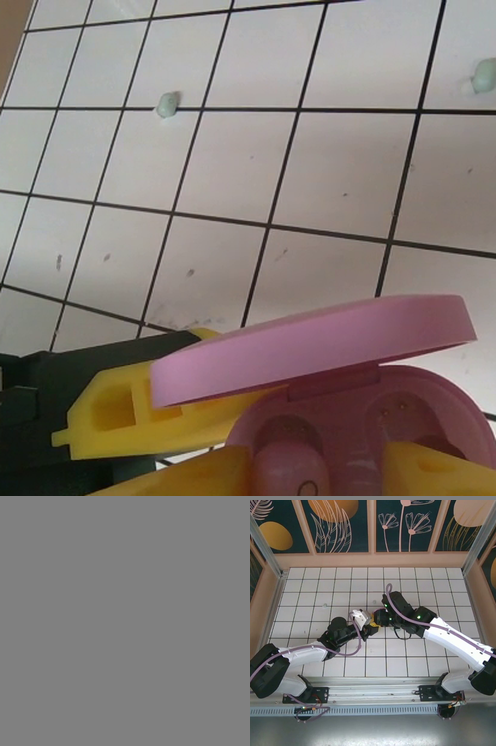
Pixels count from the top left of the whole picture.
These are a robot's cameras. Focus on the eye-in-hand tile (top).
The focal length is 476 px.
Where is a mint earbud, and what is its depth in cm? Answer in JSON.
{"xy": [168, 104], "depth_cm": 43.7}
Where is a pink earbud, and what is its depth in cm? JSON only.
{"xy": [297, 493], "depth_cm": 8.3}
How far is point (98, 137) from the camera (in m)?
0.480
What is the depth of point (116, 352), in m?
0.116
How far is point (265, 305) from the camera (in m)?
0.365
